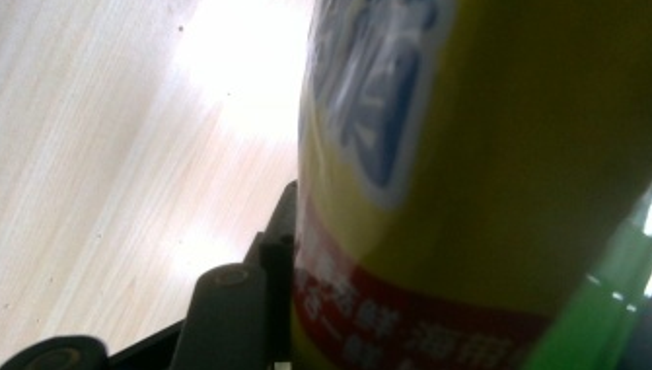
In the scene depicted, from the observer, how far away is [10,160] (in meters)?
0.179

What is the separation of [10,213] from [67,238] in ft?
0.103

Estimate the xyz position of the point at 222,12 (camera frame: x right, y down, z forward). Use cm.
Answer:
(-5.6, -9.5, 23.5)

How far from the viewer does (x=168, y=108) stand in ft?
0.763

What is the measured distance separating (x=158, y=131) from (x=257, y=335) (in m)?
0.193

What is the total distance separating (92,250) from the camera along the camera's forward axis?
0.753ft

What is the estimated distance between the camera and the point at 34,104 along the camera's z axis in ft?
0.581

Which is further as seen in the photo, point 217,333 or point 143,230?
point 143,230

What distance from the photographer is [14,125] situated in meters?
0.174

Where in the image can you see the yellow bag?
(493, 168)

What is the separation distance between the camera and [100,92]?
0.653ft

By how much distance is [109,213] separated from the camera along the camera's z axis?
0.753 ft

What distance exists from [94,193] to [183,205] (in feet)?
0.206

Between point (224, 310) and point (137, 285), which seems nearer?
point (224, 310)

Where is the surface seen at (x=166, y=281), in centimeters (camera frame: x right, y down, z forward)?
(-10.6, 6.4, 29.2)

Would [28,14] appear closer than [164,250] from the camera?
Yes

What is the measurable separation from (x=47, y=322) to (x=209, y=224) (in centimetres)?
10.9

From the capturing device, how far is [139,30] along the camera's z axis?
0.663ft
